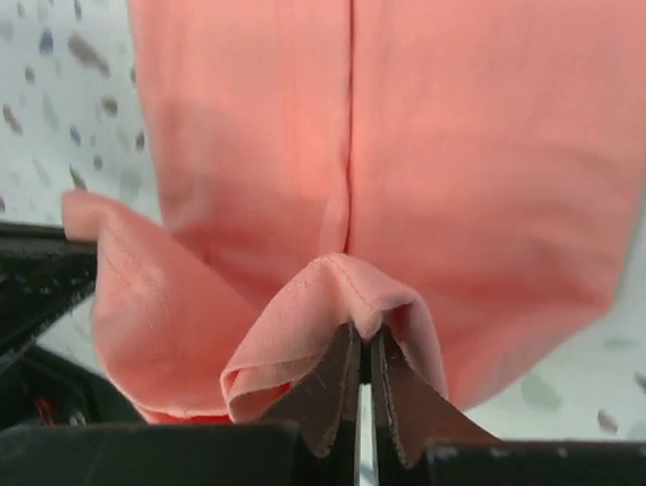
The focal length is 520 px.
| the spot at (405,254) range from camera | 21 centimetres |
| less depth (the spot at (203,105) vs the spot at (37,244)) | The spot at (37,244) |
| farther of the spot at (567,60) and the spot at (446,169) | The spot at (446,169) |
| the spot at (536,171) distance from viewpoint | 17 centimetres |
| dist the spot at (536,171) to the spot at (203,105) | 15 centimetres |
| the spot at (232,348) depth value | 20 centimetres |
